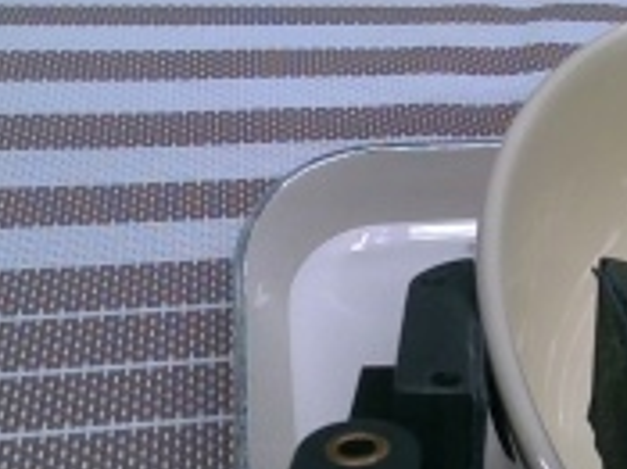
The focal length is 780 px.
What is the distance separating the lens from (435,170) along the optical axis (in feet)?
0.575

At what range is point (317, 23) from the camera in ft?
0.740

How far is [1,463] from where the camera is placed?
14.8 centimetres

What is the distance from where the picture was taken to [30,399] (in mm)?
156

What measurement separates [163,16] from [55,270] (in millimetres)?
88

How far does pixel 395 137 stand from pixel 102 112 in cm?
7.1

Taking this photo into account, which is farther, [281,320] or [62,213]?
[62,213]

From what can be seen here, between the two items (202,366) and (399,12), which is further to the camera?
(399,12)

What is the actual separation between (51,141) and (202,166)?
0.117 ft

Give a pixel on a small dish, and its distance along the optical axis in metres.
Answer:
[327, 238], 0.174 metres

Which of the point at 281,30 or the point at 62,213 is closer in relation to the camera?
the point at 62,213

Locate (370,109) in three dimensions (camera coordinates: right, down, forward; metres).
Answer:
(0.016, -0.032, 0.203)

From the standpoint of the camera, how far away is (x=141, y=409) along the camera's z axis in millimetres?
153

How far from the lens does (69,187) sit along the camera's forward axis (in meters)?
0.188

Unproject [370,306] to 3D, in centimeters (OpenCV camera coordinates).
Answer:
(1.3, 1.5, 16.5)

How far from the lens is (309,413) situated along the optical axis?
0.150 meters

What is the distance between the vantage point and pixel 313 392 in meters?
0.153
